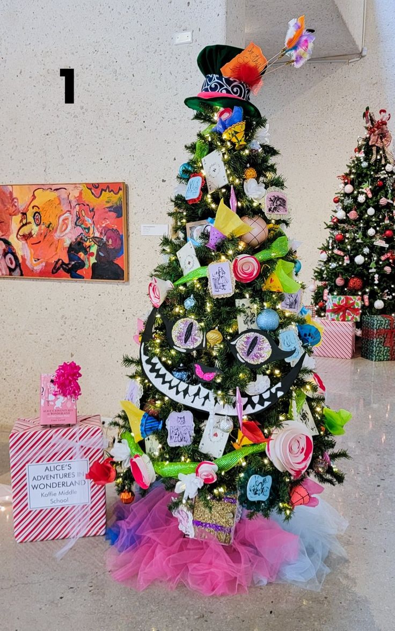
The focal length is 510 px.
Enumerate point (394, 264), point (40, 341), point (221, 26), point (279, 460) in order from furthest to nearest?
point (394, 264)
point (40, 341)
point (221, 26)
point (279, 460)

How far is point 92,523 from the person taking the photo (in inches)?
90.6

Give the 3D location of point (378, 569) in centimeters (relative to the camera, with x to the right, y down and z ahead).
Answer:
(75, 105, 210)

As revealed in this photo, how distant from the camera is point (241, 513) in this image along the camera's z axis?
2131 millimetres

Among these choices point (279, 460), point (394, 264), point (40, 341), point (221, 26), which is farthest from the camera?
point (394, 264)

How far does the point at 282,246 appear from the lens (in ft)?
6.74

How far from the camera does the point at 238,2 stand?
3.04 metres

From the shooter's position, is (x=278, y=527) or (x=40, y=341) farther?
(x=40, y=341)

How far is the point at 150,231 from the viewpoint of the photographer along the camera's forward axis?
3.19 metres

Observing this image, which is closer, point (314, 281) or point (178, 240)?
point (178, 240)

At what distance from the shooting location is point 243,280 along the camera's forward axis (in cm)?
194

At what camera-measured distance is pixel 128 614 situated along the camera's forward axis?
1.80 m

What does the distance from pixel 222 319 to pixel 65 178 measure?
1.85 meters

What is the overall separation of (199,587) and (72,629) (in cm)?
47

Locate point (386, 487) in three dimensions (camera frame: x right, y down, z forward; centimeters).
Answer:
(105, 96, 280)

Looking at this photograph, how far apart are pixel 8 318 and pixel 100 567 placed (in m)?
2.00

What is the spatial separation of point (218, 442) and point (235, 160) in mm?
1124

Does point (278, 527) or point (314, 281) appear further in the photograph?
point (314, 281)

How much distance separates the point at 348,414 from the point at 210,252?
3.22 ft

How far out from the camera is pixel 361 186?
244 inches

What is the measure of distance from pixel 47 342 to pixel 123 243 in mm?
898

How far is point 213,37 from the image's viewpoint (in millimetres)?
2896

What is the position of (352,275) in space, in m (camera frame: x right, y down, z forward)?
(1.92, -0.49, 6.24)
